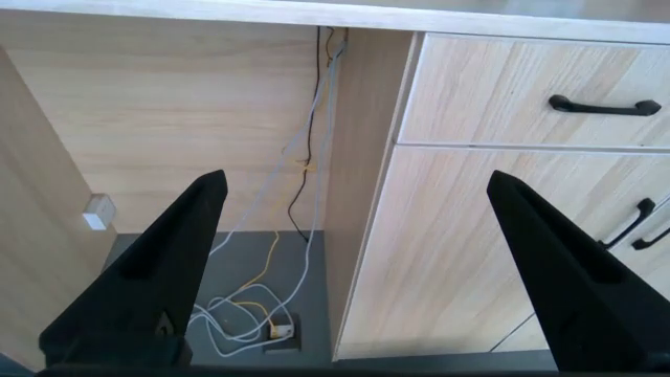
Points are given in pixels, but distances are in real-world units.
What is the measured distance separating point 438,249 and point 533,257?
0.434 m

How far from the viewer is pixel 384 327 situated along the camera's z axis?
0.770 meters

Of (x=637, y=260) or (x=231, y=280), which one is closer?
(x=637, y=260)

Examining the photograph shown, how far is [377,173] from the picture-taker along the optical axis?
1.545 feet

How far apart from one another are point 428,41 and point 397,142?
11.7cm

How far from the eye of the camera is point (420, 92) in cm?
33.9

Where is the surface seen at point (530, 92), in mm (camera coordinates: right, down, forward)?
(185, -105, 334)

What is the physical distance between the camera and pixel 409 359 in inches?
37.10

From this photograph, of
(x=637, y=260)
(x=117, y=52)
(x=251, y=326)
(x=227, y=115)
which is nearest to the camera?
(x=637, y=260)

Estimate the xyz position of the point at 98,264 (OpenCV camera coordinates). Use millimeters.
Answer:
(-767, 202, 1115)

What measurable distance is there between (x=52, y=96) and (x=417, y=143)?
93.8cm

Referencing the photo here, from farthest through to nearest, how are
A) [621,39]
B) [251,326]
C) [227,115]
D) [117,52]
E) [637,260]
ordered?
[251,326]
[227,115]
[117,52]
[637,260]
[621,39]

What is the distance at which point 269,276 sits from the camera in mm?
1181

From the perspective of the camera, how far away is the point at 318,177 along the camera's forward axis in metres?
1.106

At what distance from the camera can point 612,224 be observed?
0.503 metres

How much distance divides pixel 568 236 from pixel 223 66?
0.866 metres

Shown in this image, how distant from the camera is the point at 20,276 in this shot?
0.818 metres

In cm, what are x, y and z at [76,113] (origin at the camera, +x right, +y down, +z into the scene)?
(-67.2, -22.7, 88.8)

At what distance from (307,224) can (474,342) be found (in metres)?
0.654

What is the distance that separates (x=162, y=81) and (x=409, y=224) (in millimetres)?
718

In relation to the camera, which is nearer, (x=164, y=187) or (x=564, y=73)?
(x=564, y=73)

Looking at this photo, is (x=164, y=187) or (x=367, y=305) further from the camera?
(x=164, y=187)

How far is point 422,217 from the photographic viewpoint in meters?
0.464
